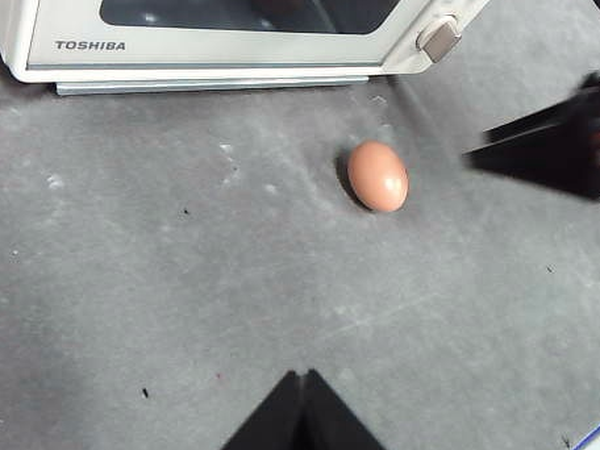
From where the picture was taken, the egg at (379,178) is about 45.6 centimeters away.
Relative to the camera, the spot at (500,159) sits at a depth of 40.5 centimeters.
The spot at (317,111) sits 50.8 centimeters from the camera.
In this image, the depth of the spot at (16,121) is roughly 36.5 centimeters.
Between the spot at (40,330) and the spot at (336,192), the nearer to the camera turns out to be the spot at (40,330).
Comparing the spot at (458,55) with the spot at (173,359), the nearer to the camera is the spot at (173,359).
